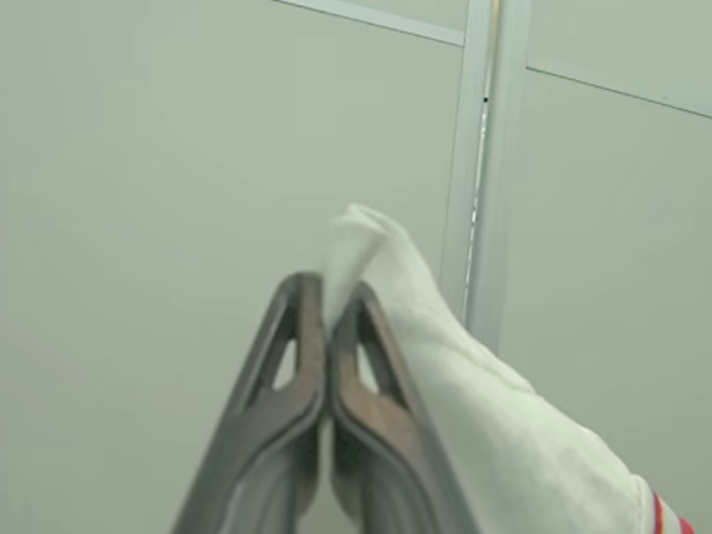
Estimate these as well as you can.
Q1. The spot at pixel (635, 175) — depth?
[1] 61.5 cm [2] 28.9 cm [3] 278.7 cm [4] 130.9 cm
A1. 1

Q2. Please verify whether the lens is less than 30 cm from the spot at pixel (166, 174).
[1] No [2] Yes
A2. 1

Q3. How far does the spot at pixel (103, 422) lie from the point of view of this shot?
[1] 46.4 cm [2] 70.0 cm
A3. 1

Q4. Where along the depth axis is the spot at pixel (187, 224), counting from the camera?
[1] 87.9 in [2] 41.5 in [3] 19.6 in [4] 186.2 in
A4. 3

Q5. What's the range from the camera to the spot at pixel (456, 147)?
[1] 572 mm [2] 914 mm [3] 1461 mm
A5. 1

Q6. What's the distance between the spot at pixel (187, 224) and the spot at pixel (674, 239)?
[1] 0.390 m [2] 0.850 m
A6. 1

